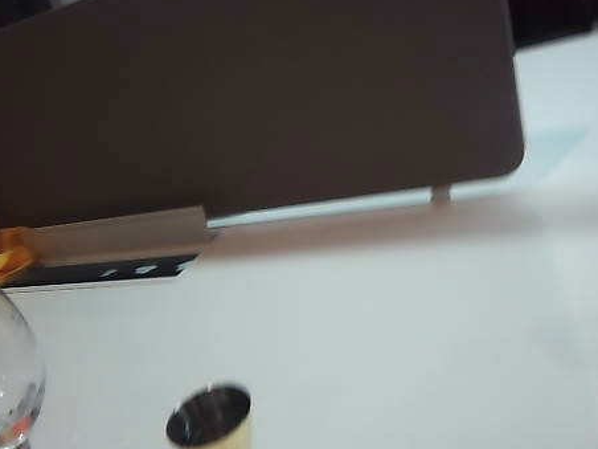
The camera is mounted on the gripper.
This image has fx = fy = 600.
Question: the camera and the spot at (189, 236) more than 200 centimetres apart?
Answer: no

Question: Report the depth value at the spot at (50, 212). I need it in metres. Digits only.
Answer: 0.985

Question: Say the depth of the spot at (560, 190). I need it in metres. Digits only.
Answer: 0.693

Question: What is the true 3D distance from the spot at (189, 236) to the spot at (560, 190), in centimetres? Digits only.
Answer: 48.8

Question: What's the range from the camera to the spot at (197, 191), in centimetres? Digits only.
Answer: 86.3

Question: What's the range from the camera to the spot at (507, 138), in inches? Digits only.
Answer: 26.6

